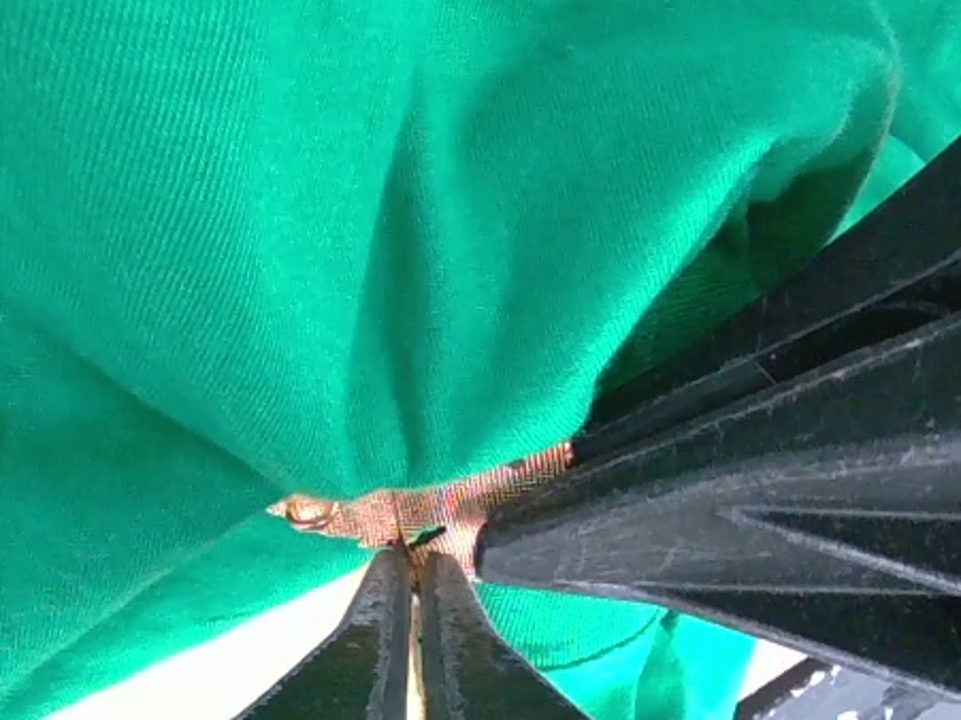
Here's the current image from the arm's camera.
Aligning the TCP with the garment at (47, 248) requires a shift to the left.
Only counting the approach direction, the garment at (47, 248) is forward of the fingertip plane by 0.8 centimetres.
